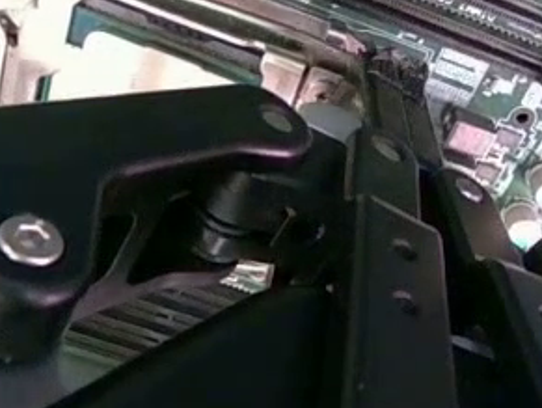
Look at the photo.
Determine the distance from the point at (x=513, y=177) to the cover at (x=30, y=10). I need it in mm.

Roughly 116 millimeters

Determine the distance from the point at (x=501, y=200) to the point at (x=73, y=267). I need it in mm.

Roughly 128 millimeters

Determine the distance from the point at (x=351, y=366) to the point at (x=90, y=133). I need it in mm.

Roughly 44 millimeters

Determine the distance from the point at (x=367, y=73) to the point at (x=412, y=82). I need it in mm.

Roughly 10 millimeters

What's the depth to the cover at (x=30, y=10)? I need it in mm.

Roughly 157 millimeters

